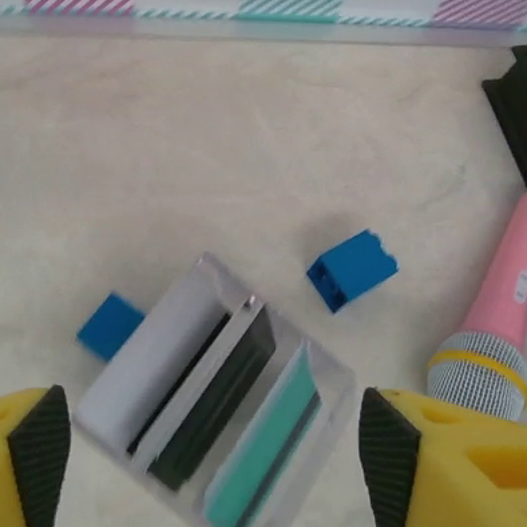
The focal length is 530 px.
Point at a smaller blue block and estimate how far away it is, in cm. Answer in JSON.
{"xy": [109, 324], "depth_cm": 28.0}
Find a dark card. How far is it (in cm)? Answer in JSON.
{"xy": [212, 396], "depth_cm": 24.2}
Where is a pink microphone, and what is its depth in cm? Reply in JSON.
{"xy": [499, 324], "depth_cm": 29.6}
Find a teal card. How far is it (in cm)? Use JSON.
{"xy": [265, 444], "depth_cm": 25.2}
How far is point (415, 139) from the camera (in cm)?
39.5
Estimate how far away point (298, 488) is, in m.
0.28
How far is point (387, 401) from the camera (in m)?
0.08
